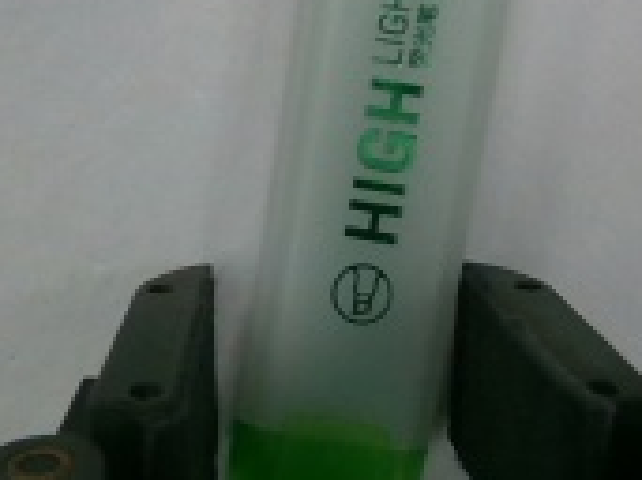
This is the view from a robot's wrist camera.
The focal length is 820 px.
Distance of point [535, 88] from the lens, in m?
It's roughly 0.111 meters from the lens.

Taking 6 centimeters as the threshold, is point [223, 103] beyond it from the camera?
yes

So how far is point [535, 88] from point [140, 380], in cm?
Estimated: 6.8 centimeters.

